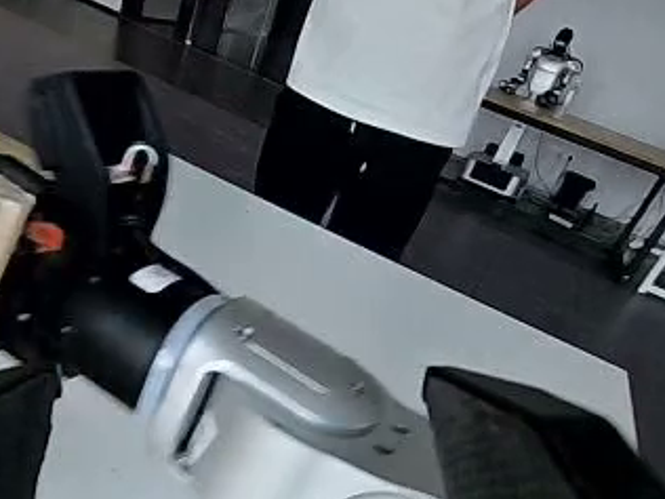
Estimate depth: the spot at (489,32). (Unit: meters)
1.152 meters

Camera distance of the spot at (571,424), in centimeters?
7.2 centimeters

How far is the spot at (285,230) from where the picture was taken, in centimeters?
92.0 centimeters

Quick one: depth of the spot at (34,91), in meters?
0.223 meters

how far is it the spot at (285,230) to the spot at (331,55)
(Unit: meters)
0.385 meters

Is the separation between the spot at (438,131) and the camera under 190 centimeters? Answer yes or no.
Yes

